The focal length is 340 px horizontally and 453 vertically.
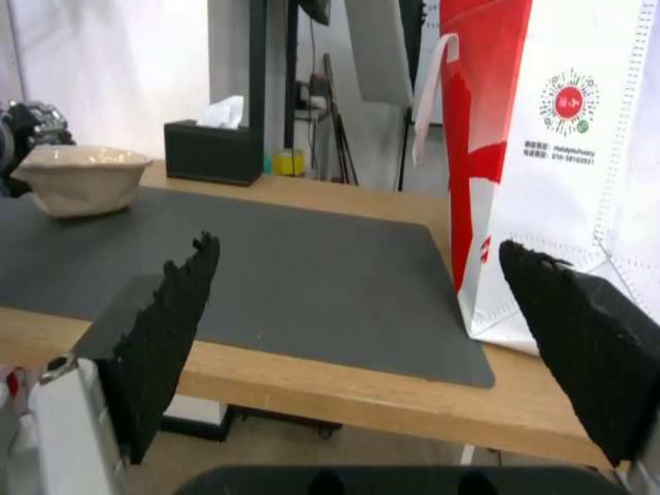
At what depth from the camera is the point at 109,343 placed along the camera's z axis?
0.237ft

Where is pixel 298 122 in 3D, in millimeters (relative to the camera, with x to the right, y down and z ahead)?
(-199, -550, 1922)

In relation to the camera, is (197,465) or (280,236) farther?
(197,465)

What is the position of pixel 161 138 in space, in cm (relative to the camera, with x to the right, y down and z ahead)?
(-48.0, -23.2, 92.3)

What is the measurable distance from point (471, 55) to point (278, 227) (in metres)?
0.358

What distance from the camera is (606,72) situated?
0.294m

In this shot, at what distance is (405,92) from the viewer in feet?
5.742

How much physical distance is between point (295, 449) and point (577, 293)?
1238 millimetres

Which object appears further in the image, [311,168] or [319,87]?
[319,87]

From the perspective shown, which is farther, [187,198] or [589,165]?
[187,198]

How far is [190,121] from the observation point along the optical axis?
0.828 m

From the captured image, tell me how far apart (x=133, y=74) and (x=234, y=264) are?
0.690 meters

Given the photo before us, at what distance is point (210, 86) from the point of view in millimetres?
885

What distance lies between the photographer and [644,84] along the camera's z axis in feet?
0.941

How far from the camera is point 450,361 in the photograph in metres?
0.341

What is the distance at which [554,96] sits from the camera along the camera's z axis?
1.012 feet

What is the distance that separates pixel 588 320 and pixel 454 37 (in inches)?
14.41
